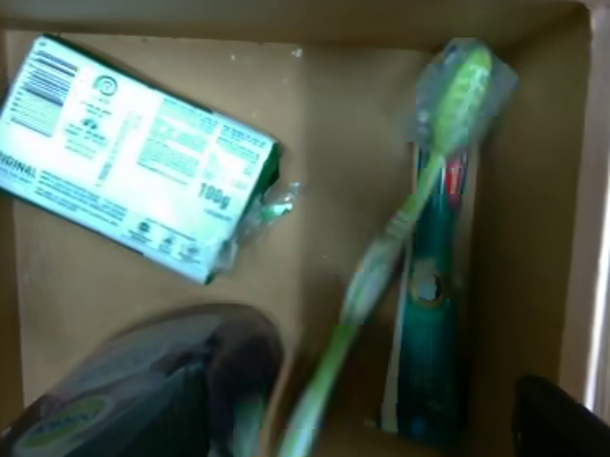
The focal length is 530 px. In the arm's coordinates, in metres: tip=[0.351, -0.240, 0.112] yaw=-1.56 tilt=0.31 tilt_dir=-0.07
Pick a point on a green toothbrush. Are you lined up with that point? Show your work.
Green toothbrush: at (388, 248)
Going straight down, the gripper lands at: (357, 241)
Offset right in the image ≈ 0.012 m
Offset up in the image ≈ 0.000 m
Image right, in the arm's axes = (cos(yaw), sin(yaw)) = (cos(-1.56), sin(-1.56)) = (0.011, -1.000)
Image up, in the arm's axes = (-sin(yaw), cos(yaw)) = (1.000, 0.011)
Move = offset right * image right + offset up * image up = 0.012 * (0.011, -1.000) + 0.000 * (1.000, 0.011) = (0.000, -0.012) m
New position = tip + move = (0.351, -0.240) + (0.000, -0.012) = (0.351, -0.252) m
Distance to move = sqrt(0.000^2 + (-0.012)^2) = 0.012 m
Lined up (within 0.02 m)? 0.012 < 0.02, so yes
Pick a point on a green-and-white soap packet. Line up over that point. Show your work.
Green-and-white soap packet: at (123, 152)
Going straight down, the gripper lands at: (357, 241)
Offset right in the image ≈ -0.079 m
Offset up in the image ≈ 0.037 m
Image right, in the arm's axes = (cos(yaw), sin(yaw)) = (cos(-1.56), sin(-1.56)) = (0.011, -1.000)
Image up, in the arm's axes = (-sin(yaw), cos(yaw)) = (1.000, 0.011)
Move = offset right * image right + offset up * image up = -0.079 * (0.011, -1.000) + 0.037 * (1.000, 0.011) = (0.036, 0.079) m
New position = tip + move = (0.351, -0.240) + (0.036, 0.079) = (0.387, -0.161) m
Distance to move = sqrt(0.036^2 + 0.079^2) = 0.087 m
Lined up before moving (within 0.02 m)? 0.087 >= 0.02, so no
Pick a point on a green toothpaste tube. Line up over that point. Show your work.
Green toothpaste tube: at (433, 322)
Going straight down, the gripper lands at: (357, 241)
Offset right in the image ≈ 0.029 m
Offset up in the image ≈ -0.026 m
Image right, in the arm's axes = (cos(yaw), sin(yaw)) = (cos(-1.56), sin(-1.56)) = (0.011, -1.000)
Image up, in the arm's axes = (-sin(yaw), cos(yaw)) = (1.000, 0.011)
Move = offset right * image right + offset up * image up = 0.029 * (0.011, -1.000) + (-0.026) * (1.000, 0.011) = (-0.026, -0.029) m
New position = tip + move = (0.351, -0.240) + (-0.026, -0.029) = (0.325, -0.269) m
Distance to move = sqrt((-0.026)^2 + (-0.029)^2) = 0.039 m
Lined up before moving (within 0.02 m)? 0.039 >= 0.02, so no
